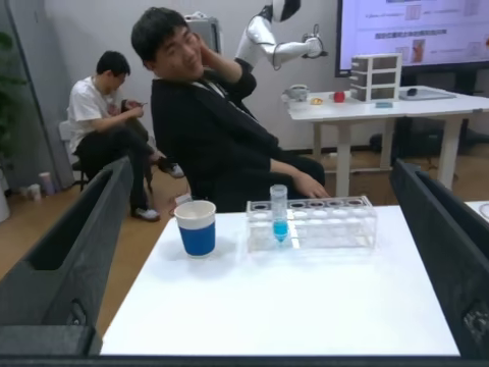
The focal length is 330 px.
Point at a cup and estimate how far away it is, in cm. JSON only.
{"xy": [195, 212], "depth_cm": 63.8}
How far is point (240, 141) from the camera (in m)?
1.204
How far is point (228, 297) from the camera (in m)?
0.520
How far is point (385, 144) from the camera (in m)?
2.840
